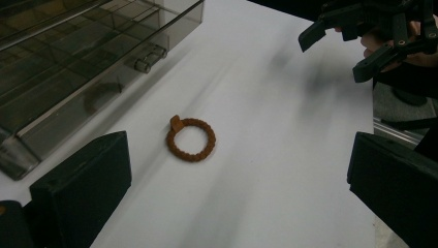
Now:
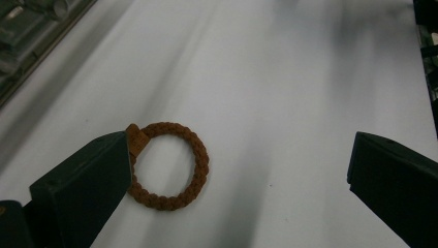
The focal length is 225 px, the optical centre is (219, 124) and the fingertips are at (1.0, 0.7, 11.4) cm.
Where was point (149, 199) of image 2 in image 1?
[179, 153]
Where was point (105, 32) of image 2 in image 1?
[166, 72]
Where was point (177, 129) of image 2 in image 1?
[200, 123]
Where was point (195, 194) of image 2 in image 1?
[206, 155]
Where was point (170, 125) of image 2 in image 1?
[197, 120]
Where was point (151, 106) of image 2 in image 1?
[187, 110]
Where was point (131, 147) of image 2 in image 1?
[175, 126]
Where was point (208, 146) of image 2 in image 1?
[216, 134]
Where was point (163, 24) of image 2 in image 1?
[199, 70]
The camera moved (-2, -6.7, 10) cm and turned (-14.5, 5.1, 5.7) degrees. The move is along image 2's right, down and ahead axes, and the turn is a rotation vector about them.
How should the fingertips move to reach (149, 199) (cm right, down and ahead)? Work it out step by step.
In image 1: (179, 153)
Lens distortion: small
Without the rotation = (179, 153) rotated by (14.5, -5.1, -5.7) degrees = (158, 101)
Disparity in y = 101 − 199 = -98 px
Pixels from centre = 101 − 124 = -23 px
Depth = (focal length × move down − pixels from centre × move ahead) ÷ disparity = (225 × (-6.7) − (-23) × 10) ÷ (-98) = (-1507.5 − (-230)) ÷ (-98) = -1277.5 ÷ (-98) = 13.0 cm
Right of the camera = (x − centre x) × depth ÷ focal length = (149 − 219) × 13.0 ÷ 225 = -4.0 cm
Down from the camera = (y − centre y) × depth ÷ focal length = (199 − 124) × 13.0 ÷ 225 = 4.3 cm
From the fingertips = (right, down, depth) − fingertips = (-4.0, 4.3, 13.0) − (1.0, 0.7, 11.4) = (-5.0, 3.6, 1.6) cm
Would closing now pinch that exact spot? no
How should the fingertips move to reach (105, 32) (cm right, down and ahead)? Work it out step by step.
In image 1: (166, 72)
Lens distortion: small
Without the rotation = (166, 72) rotated by (14.5, -5.1, -5.7) degrees = (129, 12)
Disparity in x = 129 − 105 = 24 px
Pixels from centre = 129 − 219 = -90 px
Depth = (focal length × move right − pixels from centre × move ahead) ÷ disparity = (225 × (-2) − (-90) × 10) ÷ 24 = (-450 − (-900)) ÷ 24 = 450 ÷ 24 = 18.8 cm
Right of the camera = (x − centre x) × depth ÷ focal length = (105 − 219) × 18.8 ÷ 225 = -9.5 cm
Down from the camera = (y − centre y) × depth ÷ focal length = (32 − 124) × 18.8 ÷ 225 = -7.7 cm
From the fingertips = (right, down, depth) − fingertips = (-9.5, -7.7, 18.8) − (1.0, 0.7, 11.4) = (-10.5, -8.4, 7.4) cm
Would closing now pinch that exact spot? no
